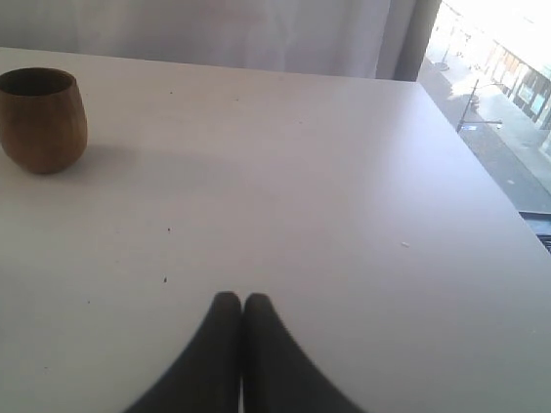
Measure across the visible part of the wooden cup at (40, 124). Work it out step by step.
Actual size ≈ 9.7 cm
Opposite edges: (36, 67), (45, 173)
Size in the image = √((45 − 36)² + (173 − 67)²) = 106 px
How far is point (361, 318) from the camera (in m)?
0.33
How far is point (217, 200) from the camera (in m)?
0.43
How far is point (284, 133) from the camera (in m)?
0.55
